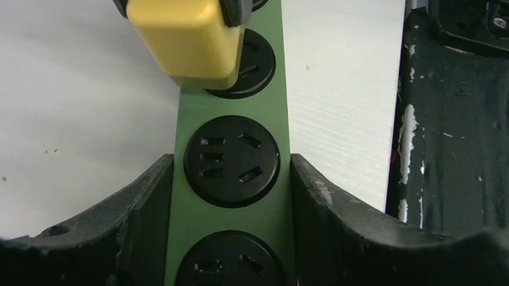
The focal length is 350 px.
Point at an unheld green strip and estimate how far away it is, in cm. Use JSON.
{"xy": [200, 219], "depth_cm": 12.6}
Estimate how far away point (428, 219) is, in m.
0.16
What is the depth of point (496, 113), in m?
0.19
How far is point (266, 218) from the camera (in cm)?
12.6
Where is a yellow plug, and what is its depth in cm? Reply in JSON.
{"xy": [174, 13], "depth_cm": 8.9}
